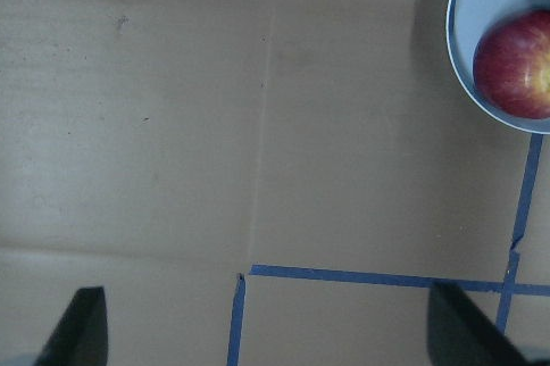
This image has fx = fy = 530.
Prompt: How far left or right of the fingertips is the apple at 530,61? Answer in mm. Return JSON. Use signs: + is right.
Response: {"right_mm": 196}

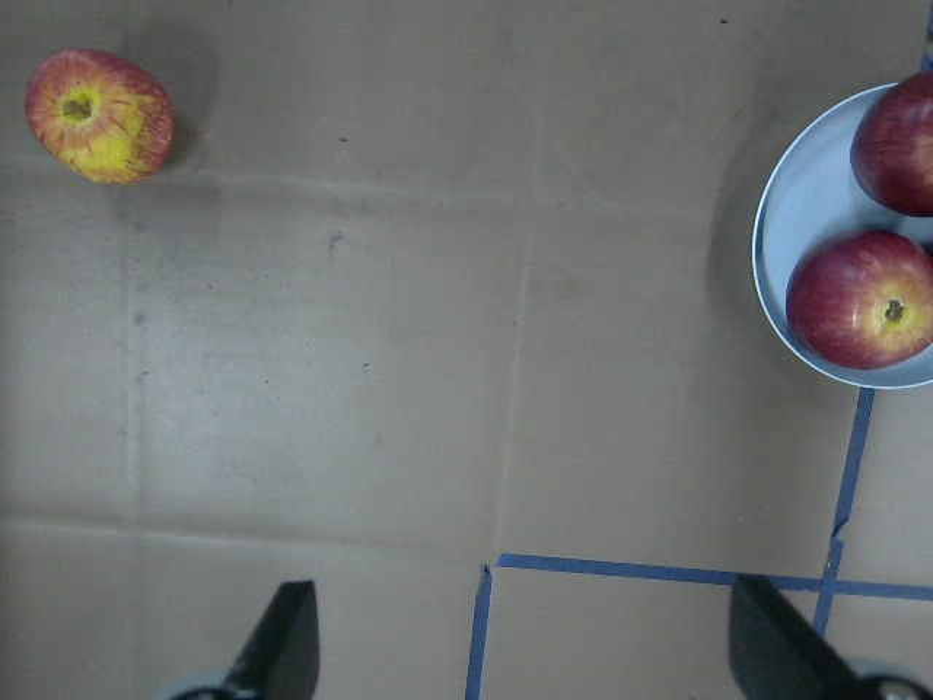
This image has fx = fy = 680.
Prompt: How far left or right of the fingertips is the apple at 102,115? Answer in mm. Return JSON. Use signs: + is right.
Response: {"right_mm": -207}

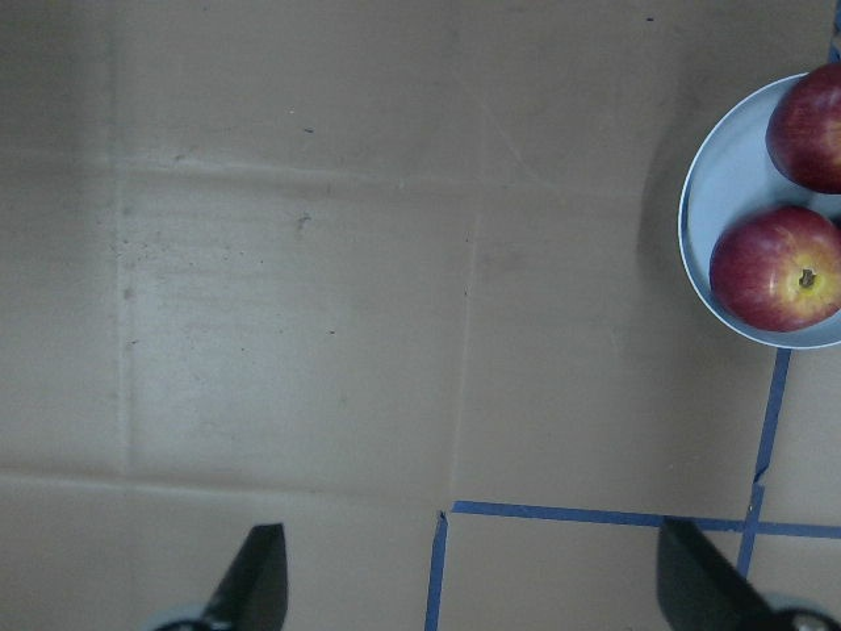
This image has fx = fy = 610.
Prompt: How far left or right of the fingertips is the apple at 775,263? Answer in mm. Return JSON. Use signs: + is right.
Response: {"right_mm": 196}

